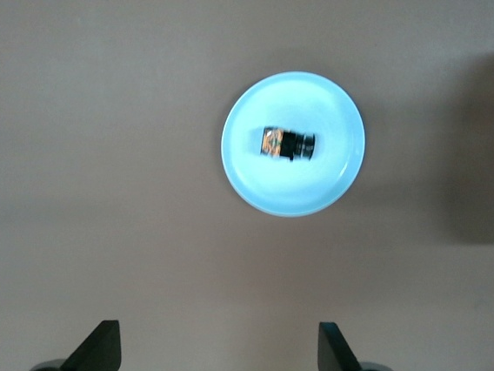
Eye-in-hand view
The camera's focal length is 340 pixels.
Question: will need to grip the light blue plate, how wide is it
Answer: The light blue plate: about 0.185 meters.

